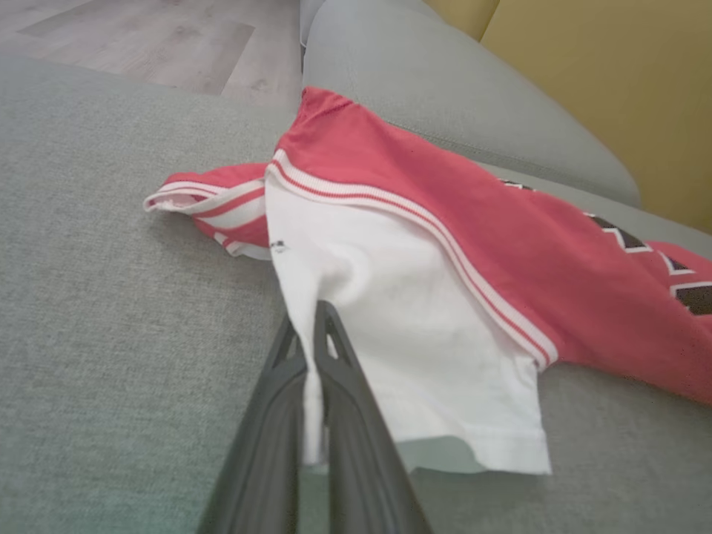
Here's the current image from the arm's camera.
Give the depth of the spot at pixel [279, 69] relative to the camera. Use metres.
about 1.539 m

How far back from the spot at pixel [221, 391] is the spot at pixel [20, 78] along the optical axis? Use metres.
about 0.112 m

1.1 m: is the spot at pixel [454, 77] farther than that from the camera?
no

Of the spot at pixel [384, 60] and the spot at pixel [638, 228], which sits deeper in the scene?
the spot at pixel [384, 60]

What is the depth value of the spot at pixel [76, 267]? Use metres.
about 0.135 m

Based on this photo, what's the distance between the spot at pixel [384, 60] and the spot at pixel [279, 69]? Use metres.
about 1.068 m

